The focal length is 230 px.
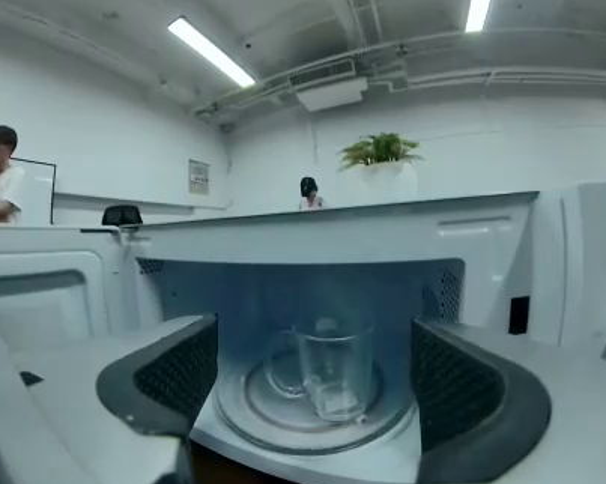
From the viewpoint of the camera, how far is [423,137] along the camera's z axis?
2.678 meters

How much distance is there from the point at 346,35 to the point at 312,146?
1.689 metres

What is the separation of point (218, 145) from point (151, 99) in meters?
1.502

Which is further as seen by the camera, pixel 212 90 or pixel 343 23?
pixel 212 90

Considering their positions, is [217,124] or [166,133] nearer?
[166,133]

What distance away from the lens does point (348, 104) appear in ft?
10.070

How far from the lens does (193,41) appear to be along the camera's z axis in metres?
1.528

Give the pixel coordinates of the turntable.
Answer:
[312, 420]

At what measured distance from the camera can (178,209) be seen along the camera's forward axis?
3315 mm

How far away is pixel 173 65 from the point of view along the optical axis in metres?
2.319

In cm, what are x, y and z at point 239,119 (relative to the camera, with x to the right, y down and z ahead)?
(-124.1, -232.8, 391.7)

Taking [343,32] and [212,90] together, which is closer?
[343,32]

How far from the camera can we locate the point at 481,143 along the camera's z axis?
234.4 centimetres

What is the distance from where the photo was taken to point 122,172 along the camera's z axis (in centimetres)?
240.5

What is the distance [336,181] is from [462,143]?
1869 mm

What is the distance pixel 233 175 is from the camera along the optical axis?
411.2 cm

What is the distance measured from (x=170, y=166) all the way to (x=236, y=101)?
1.456m

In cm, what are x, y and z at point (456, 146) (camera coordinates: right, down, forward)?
(205.6, -123.1, 250.4)
